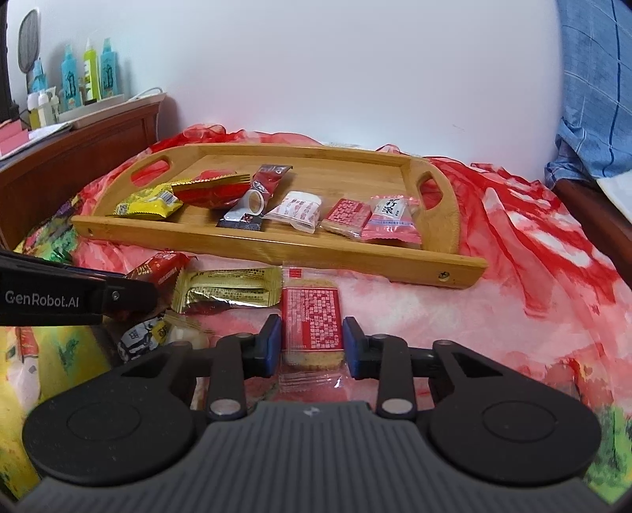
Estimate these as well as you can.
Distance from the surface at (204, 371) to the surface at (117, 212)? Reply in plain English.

The segment joining the surface at (117, 212) and the surface at (204, 371) has a length of 23.5 centimeters.

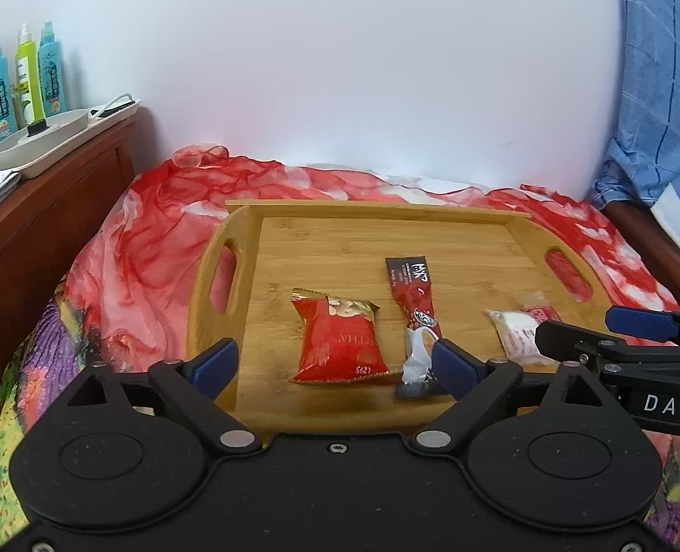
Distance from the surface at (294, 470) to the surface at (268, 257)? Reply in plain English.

The segment joining the surface at (268, 257) and the surface at (294, 470) has a length of 26.9 centimeters.

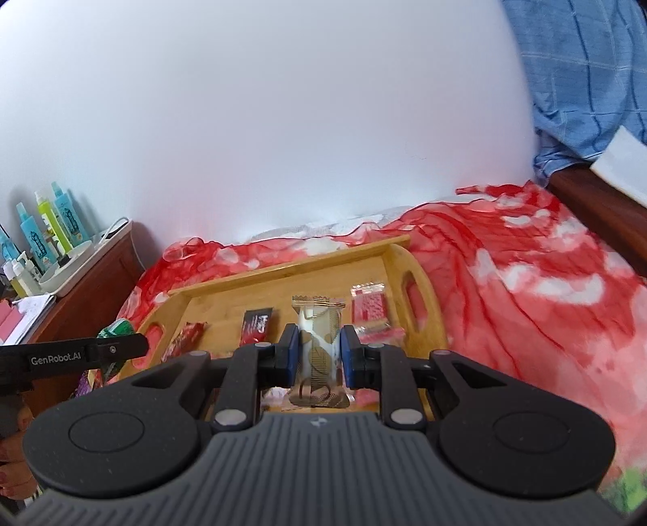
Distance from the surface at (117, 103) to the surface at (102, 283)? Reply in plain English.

The segment joining the surface at (102, 283) and the surface at (117, 103) has a length of 41.7 centimeters.

